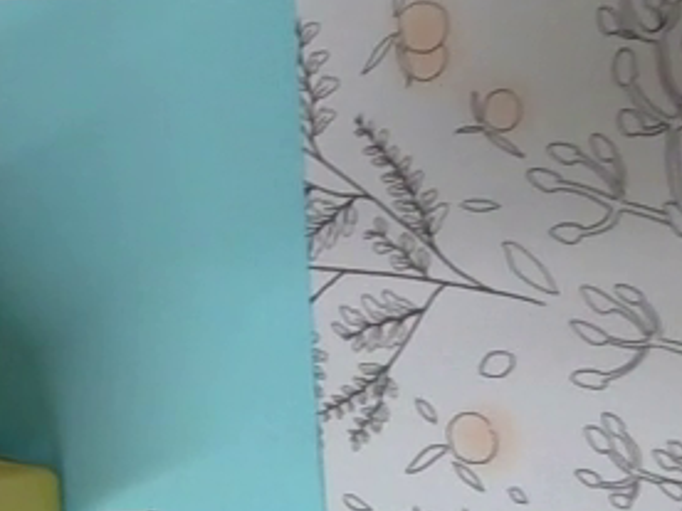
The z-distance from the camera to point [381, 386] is 17.3 centimeters.
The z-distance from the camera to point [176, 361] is 19.7 centimeters.
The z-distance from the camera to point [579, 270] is 14.9 centimeters.
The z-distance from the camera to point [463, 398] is 16.4 centimeters.
